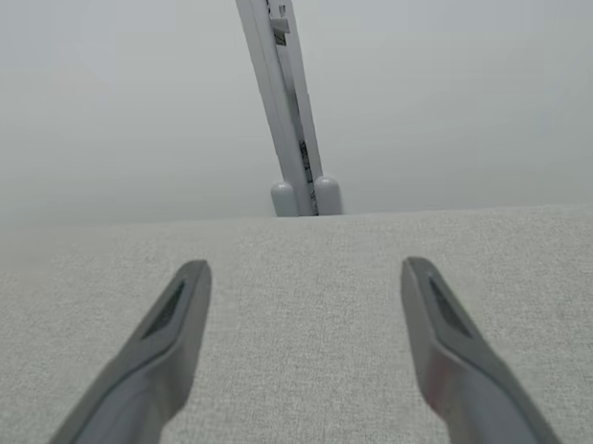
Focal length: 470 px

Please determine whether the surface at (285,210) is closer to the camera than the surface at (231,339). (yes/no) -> no
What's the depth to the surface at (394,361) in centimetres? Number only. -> 31.3
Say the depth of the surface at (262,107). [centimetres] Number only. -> 69.2
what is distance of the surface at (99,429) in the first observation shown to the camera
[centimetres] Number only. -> 6.6
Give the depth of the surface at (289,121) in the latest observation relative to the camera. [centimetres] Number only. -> 70.6
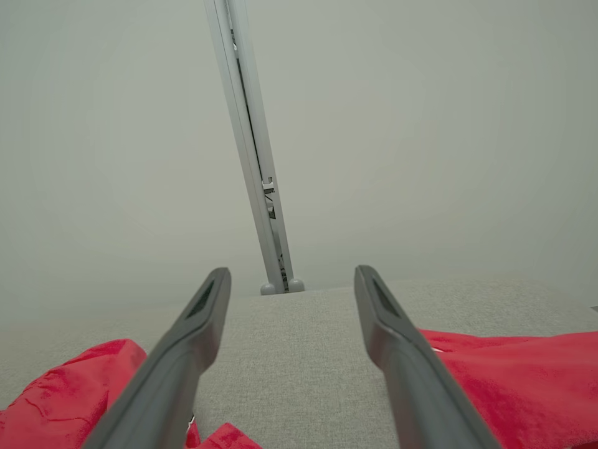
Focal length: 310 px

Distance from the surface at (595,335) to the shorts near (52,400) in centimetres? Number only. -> 47.1
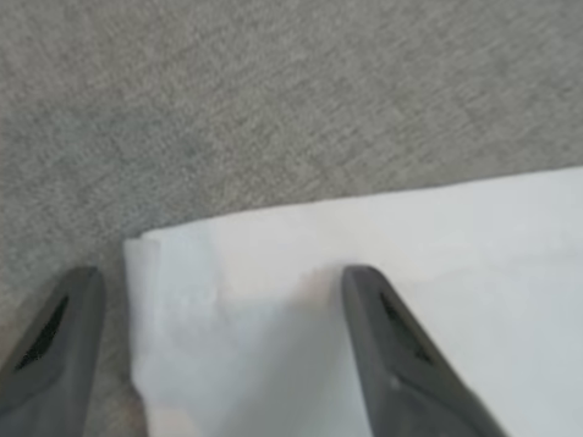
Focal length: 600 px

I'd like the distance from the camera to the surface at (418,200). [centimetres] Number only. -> 12.8
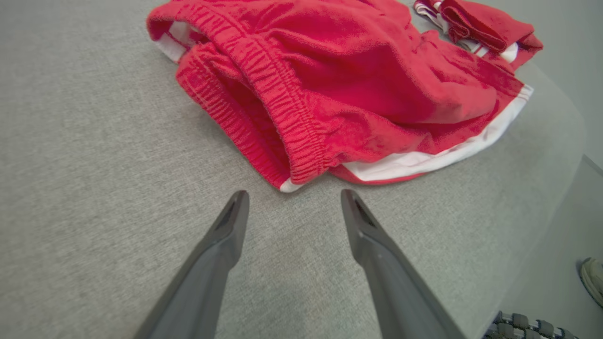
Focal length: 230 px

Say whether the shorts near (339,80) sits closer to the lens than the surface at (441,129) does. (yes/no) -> yes
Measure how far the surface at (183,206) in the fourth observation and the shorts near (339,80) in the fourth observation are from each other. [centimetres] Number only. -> 10.9
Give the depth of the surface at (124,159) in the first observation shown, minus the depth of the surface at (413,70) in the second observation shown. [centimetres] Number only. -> 16.9
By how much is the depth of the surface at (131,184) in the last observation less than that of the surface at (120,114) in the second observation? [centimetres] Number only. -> 52.6
